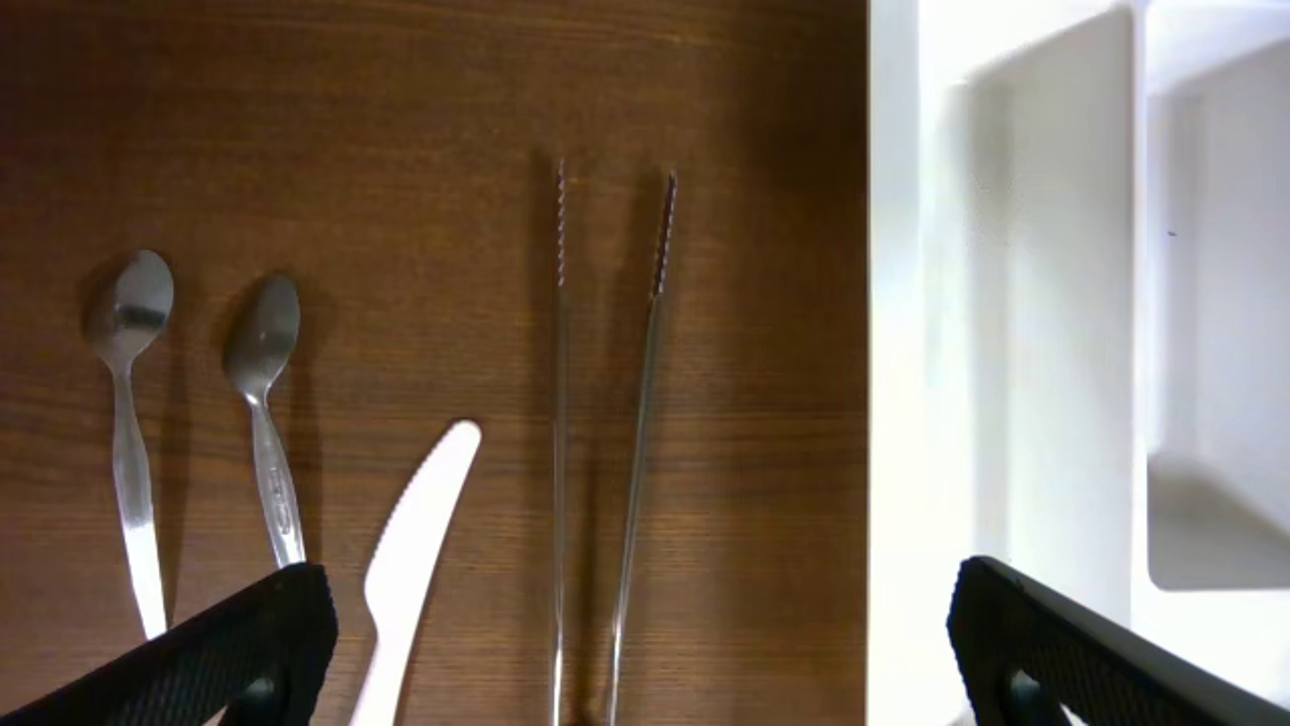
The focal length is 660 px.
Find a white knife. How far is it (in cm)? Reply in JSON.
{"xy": [410, 545], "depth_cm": 23.8}
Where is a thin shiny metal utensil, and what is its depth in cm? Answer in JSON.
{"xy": [127, 319], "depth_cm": 22.9}
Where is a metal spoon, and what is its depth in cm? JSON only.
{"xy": [263, 341], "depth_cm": 23.3}
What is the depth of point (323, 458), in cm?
23.6
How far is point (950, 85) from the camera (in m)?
0.26
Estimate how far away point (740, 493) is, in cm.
25.0
